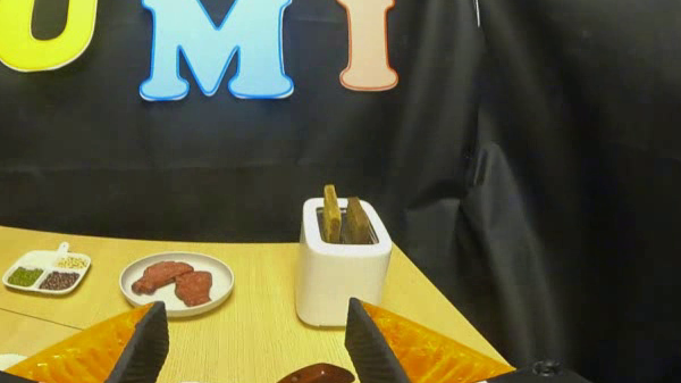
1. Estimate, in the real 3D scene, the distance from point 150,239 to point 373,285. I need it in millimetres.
685 mm.
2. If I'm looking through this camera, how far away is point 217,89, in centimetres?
81.9 cm.
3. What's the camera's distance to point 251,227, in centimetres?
98.1 cm.
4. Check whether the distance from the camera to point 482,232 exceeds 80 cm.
Yes.
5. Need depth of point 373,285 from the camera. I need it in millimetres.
514 mm.
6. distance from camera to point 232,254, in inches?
30.1 in.
